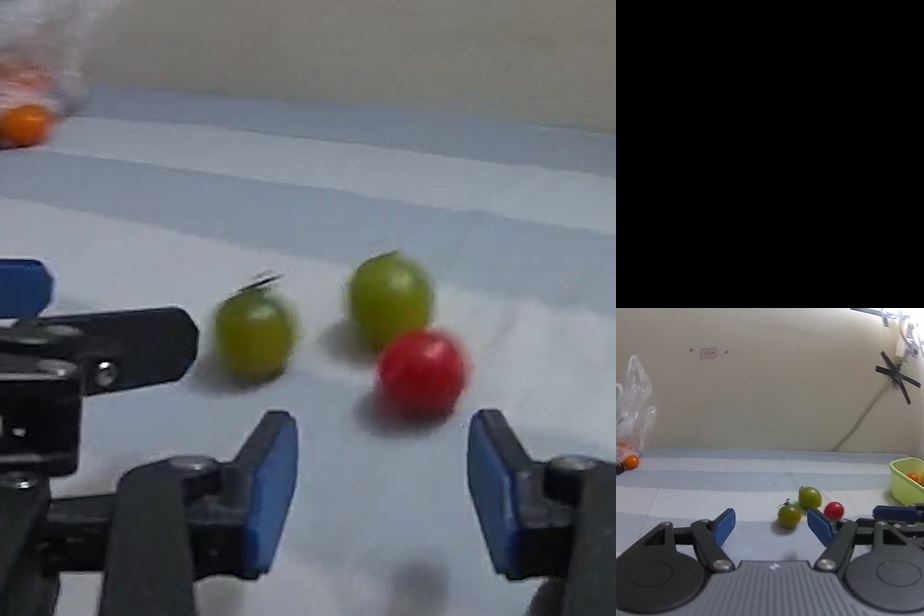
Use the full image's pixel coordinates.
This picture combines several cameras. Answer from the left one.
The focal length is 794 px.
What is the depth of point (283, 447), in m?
0.125
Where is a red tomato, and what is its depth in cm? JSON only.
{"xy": [420, 374], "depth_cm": 21.1}
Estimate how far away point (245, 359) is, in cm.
23.7
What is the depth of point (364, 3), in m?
0.449
